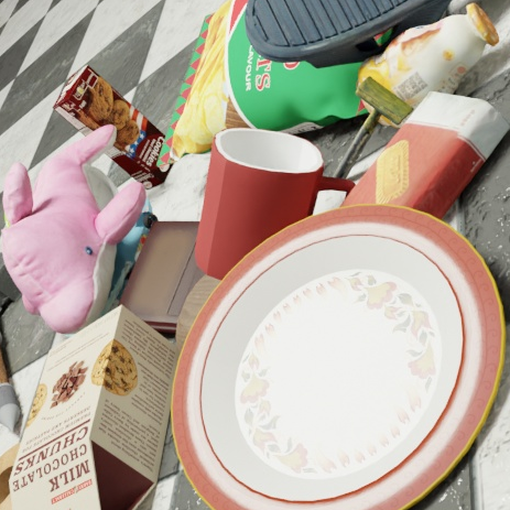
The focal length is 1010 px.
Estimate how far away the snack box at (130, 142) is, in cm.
110.7
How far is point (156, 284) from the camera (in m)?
0.909
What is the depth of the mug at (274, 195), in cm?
77.4
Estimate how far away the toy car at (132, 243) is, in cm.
101.3
